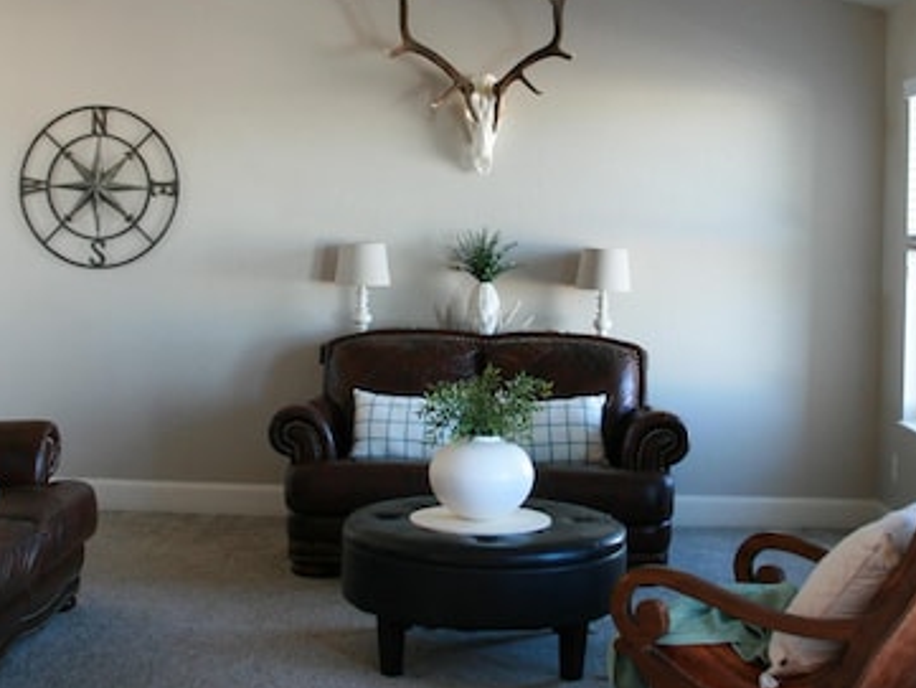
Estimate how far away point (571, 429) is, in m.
5.18
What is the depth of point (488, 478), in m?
3.84
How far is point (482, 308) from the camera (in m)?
5.68
